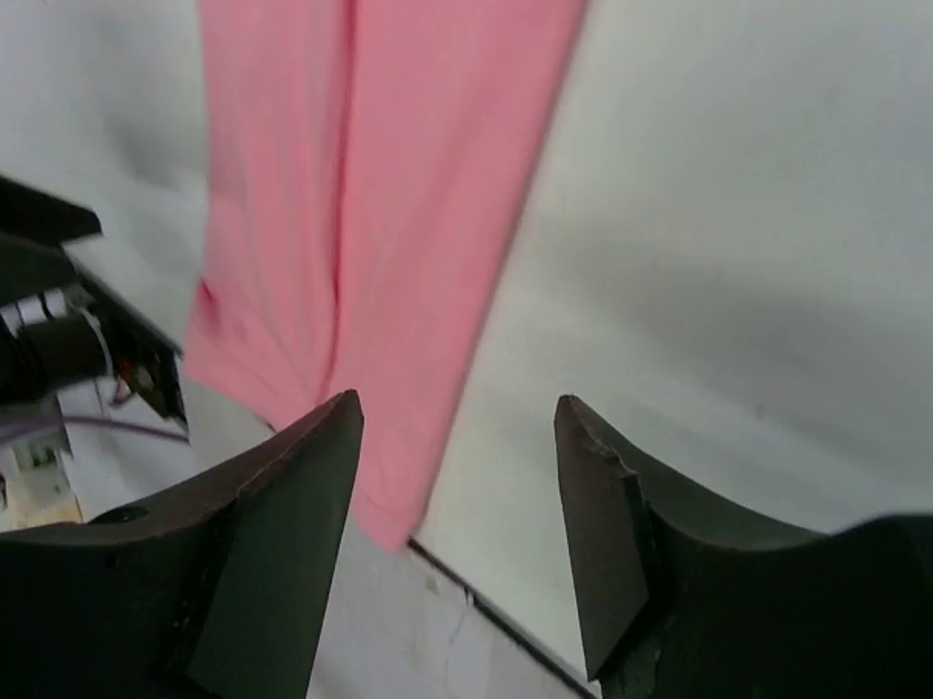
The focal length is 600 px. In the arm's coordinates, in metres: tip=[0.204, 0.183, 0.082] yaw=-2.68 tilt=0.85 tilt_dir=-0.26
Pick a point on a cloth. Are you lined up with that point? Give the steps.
Cloth: at (381, 92)
Spot straight below the gripper: (599, 335)
Offset right in the picture ≈ -0.098 m
Offset up in the picture ≈ 0.075 m
Picture right, in the arm's axes = (cos(yaw), sin(yaw)) = (cos(-2.68), sin(-2.68)) = (-0.895, -0.445)
Picture up, in the arm's axes = (-sin(yaw), cos(yaw)) = (0.445, -0.895)
Move = offset right · picture right + offset up · picture up = -0.098 · (-0.895, -0.445) + 0.075 · (0.445, -0.895) = (0.121, -0.024) m
Target = tip + move = (0.204, 0.183) + (0.121, -0.024) = (0.325, 0.159) m
Distance to move = √(0.121² + (-0.024)²) = 0.123 m
Lined up (within 0.02 m)? 0.123 ≥ 0.02, so no
